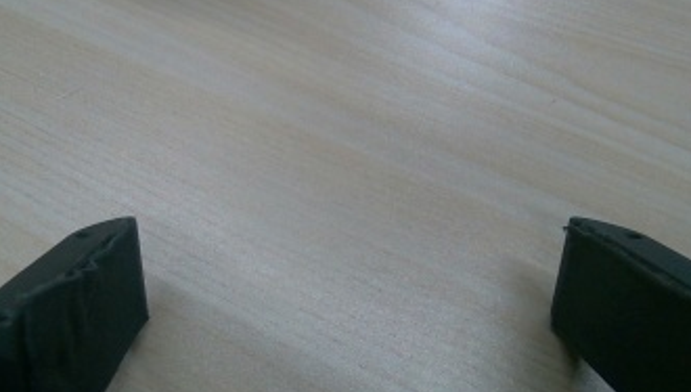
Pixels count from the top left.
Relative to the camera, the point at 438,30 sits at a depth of 155mm.
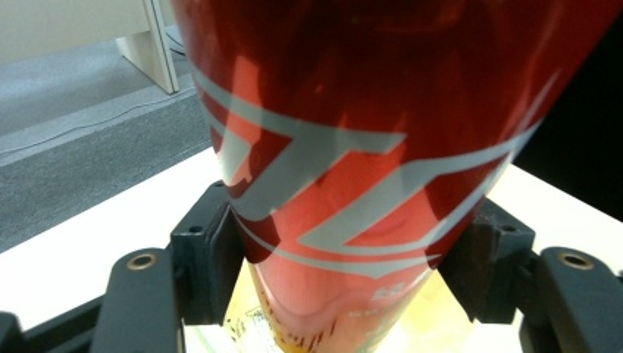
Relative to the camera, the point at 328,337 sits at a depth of 88mm.
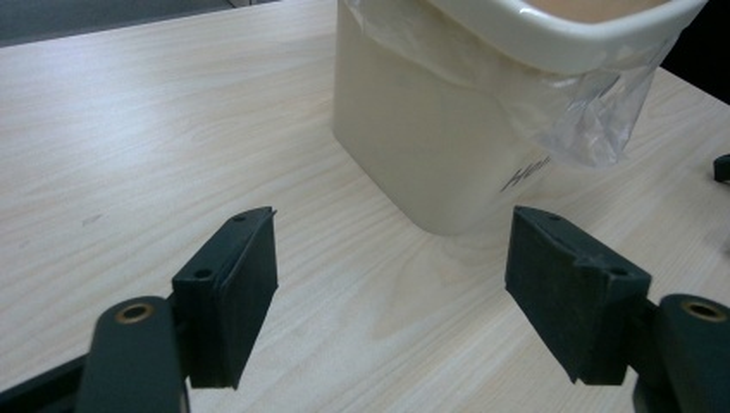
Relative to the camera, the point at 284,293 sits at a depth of 211mm.
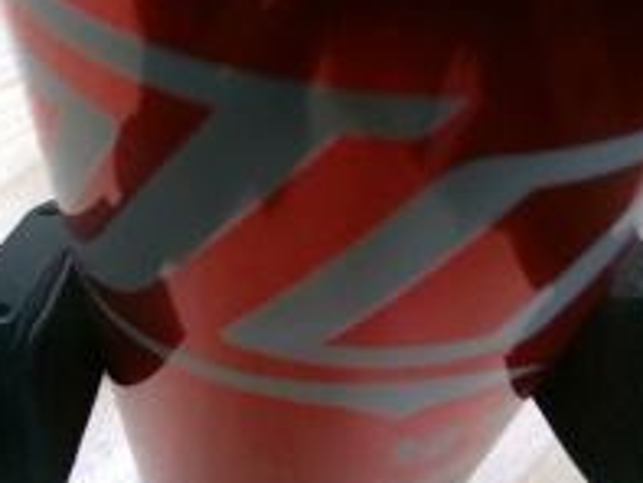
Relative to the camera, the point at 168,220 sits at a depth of 54mm.
